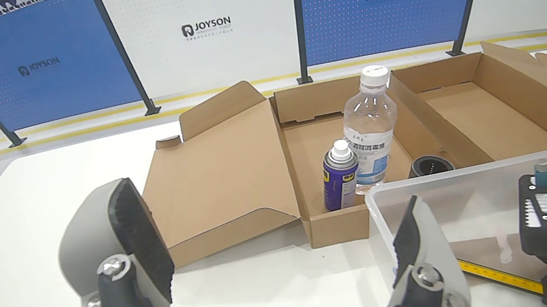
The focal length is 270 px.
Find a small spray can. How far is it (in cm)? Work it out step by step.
Position in the image: (341, 161)
Edges: (323, 175), (356, 175)
Size in pixels = 356 - 323 = 33 px
Actual size ≈ 4.1 cm
Depth = focal length * actual size / size in pixels = 270 * 4.1 / 33 = 33.5 cm
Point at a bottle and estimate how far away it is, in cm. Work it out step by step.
Position in the image: (371, 112)
Edges: (344, 130), (392, 130)
Size in pixels = 392 - 344 = 48 px
Actual size ≈ 5.9 cm
Depth = focal length * actual size / size in pixels = 270 * 5.9 / 48 = 33.2 cm
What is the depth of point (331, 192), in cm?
36.4
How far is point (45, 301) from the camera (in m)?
0.37
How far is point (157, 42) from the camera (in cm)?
218.4
